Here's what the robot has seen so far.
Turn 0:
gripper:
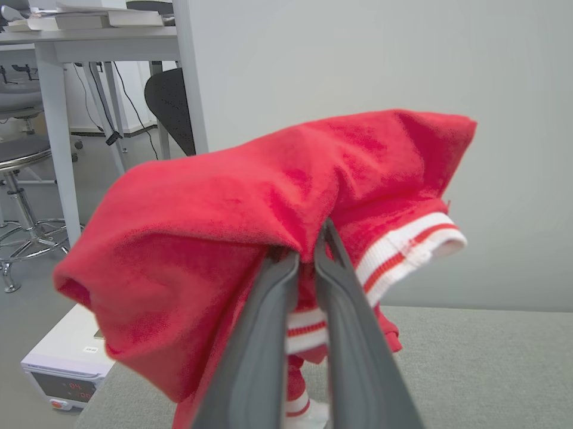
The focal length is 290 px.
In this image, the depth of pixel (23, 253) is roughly 105.9 centimeters.
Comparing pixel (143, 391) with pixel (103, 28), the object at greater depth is pixel (103, 28).
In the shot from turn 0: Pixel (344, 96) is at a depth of 48.7 centimeters.
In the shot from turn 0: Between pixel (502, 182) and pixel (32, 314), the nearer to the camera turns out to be pixel (502, 182).
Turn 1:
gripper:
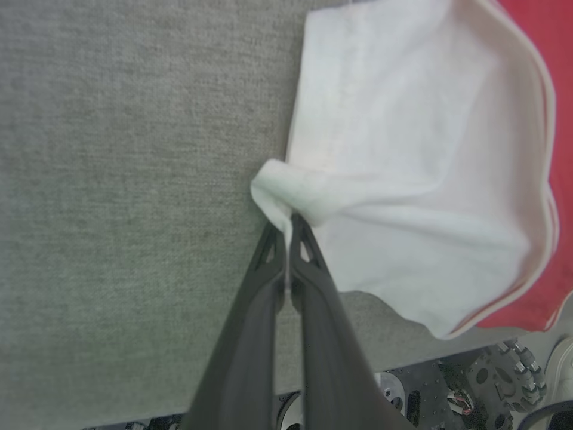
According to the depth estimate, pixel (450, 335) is 15.1 centimeters from the camera.
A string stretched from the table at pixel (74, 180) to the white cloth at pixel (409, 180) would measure 12.0 centimeters.
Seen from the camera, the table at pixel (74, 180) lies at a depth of 8.6 centimeters.
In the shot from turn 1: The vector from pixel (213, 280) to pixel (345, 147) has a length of 7.0 centimeters.
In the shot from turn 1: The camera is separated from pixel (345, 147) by 10.7 centimeters.
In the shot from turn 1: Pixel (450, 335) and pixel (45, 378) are 17.7 centimeters apart.
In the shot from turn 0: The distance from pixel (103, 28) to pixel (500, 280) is 98.5 centimeters.
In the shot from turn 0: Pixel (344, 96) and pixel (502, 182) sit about 32.8 centimeters from each other.
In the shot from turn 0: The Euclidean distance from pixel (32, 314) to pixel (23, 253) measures 28.0 centimeters.
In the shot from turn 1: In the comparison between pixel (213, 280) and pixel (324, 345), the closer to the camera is pixel (324, 345).
